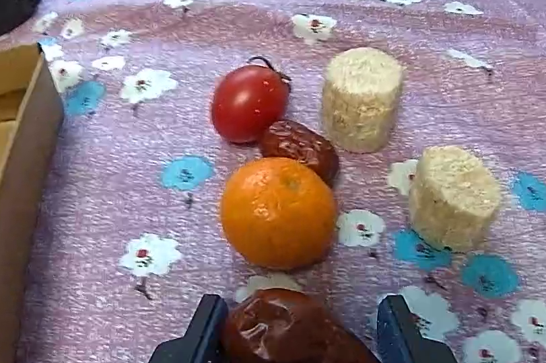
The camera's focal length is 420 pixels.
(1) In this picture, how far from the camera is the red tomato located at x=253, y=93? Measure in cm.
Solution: 15.3 cm
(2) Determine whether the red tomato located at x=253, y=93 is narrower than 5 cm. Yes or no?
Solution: Yes
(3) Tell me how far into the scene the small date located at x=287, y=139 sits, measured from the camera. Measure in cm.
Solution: 14.7 cm
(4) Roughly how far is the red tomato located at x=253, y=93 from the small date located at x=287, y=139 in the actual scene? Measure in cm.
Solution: 2.3 cm
